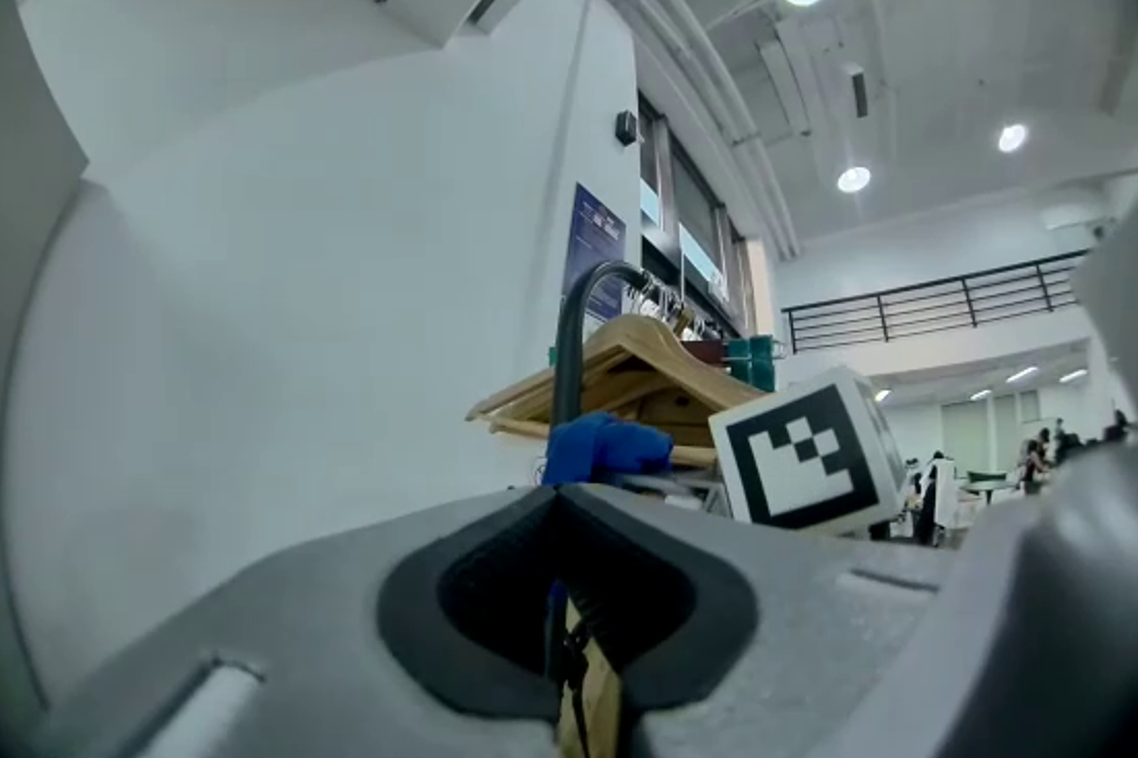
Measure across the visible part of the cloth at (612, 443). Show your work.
Actual size ≈ 7.7 cm
Endpoints: (548, 453), (669, 436)
Apparent size = √((669 − 548)² + (453 − 436)²) = 122 px
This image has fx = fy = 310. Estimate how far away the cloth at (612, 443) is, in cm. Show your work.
Distance = focal length × actual size / apparent size = 310 × 7.7 / 122 = 19.6 cm
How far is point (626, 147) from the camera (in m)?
1.410
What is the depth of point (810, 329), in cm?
450.7
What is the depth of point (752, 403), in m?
0.123
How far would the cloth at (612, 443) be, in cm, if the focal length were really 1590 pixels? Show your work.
Distance = focal length × actual size / apparent size = 1590 × 7.7 / 122 = 100.4 cm
